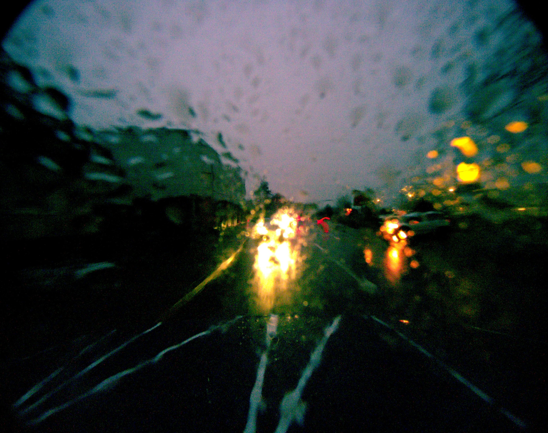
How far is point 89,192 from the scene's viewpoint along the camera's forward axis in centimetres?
803

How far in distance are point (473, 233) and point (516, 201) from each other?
39559mm

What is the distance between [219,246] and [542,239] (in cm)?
1303

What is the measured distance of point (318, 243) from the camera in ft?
38.8

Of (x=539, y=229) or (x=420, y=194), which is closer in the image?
(x=539, y=229)

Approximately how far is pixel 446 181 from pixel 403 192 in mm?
4634

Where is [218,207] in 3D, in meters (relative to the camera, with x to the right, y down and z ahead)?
(-6.78, -1.27, 23.00)

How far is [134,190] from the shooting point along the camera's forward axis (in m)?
15.5

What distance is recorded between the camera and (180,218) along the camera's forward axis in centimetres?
1917

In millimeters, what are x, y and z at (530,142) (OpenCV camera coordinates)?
(9540, -2824, 7187)

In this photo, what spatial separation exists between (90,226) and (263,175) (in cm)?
5615

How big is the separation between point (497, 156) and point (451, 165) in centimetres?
1419

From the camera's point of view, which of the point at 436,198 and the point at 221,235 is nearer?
the point at 221,235

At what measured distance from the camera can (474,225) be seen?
1586 cm

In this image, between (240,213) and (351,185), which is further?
(240,213)

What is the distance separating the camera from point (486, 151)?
5.89 metres

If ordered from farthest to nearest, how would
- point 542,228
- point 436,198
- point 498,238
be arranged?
point 436,198
point 498,238
point 542,228

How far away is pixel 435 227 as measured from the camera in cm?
1199

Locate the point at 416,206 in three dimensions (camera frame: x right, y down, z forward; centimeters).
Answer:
(1626, -145, 2213)

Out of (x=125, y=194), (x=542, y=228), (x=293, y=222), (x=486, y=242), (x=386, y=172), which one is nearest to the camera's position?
(x=542, y=228)

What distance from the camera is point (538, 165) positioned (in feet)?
22.2

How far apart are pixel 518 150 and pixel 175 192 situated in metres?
19.0

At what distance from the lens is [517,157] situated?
254 inches
